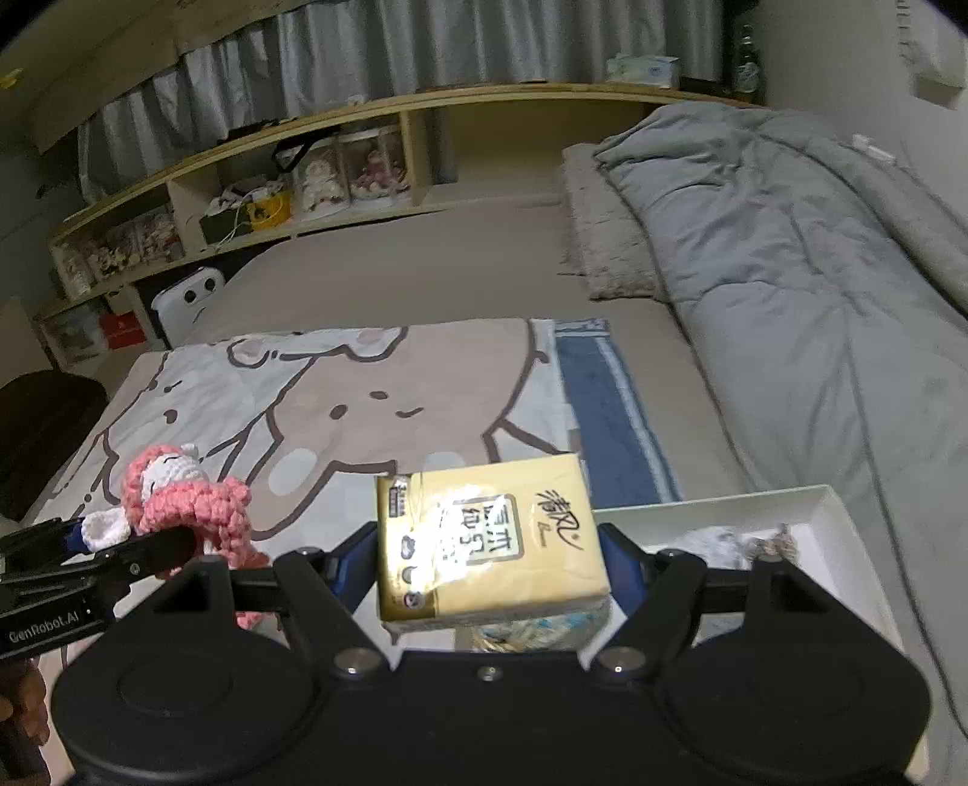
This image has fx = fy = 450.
farthest of the white box and the yellow tissue pack = the white box
the yellow tissue pack aperture needed = 6.2 centimeters
distance between the yellow tissue pack at x=487, y=539 and the white box at x=829, y=502 = 33.9 centimeters
